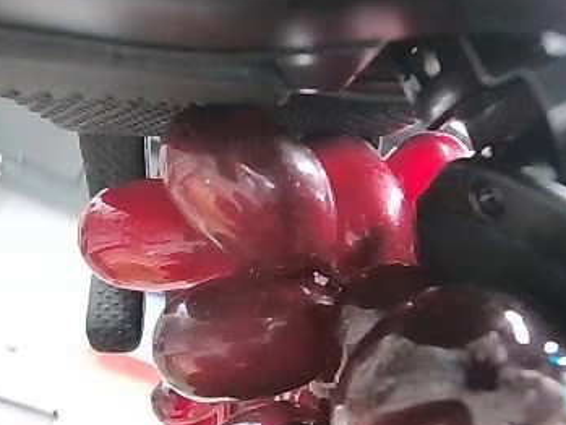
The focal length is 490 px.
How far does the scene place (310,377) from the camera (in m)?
0.08

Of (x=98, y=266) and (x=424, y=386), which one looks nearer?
(x=424, y=386)

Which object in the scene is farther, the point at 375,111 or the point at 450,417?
the point at 375,111

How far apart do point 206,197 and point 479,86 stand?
0.122 ft

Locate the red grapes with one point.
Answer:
[292,364]

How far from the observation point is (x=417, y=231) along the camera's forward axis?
0.240 feet

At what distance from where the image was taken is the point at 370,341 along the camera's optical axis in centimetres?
6.2

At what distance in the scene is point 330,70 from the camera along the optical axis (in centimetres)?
5.9

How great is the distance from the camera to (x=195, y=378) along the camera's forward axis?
7.5 centimetres

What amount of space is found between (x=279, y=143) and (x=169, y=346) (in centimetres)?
3.6

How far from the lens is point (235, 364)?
7.4 cm

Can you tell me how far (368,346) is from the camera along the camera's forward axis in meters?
0.06

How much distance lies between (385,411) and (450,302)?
1.5 cm

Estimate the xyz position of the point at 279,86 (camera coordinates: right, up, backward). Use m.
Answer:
(-0.001, 0.014, -0.061)

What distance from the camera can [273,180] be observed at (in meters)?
0.07

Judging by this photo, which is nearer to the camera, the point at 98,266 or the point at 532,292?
the point at 532,292

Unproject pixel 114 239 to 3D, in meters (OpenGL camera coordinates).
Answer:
(-0.029, -0.005, -0.084)
